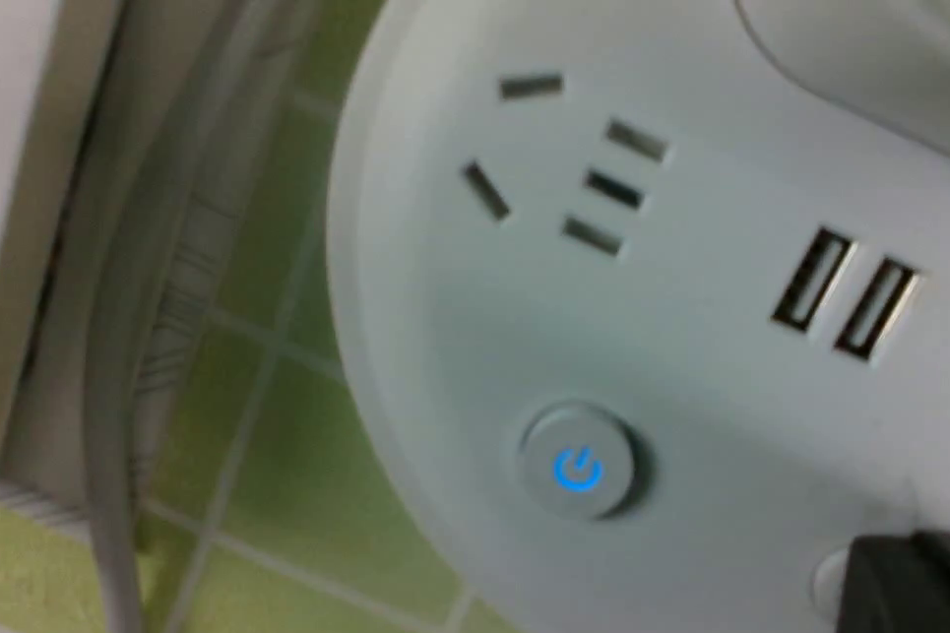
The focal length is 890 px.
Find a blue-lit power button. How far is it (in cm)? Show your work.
Location: (577, 471)
Endpoints: (577, 404), (577, 518)
Span in the image = 518 - 404 = 114 px
Physical span ~ 1.6 cm
Distance = focal length * physical span / span in the image = 890 * 1.6 / 114 = 12.5 cm
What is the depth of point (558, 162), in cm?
10.8
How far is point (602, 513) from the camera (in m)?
0.119
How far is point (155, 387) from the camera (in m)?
0.153
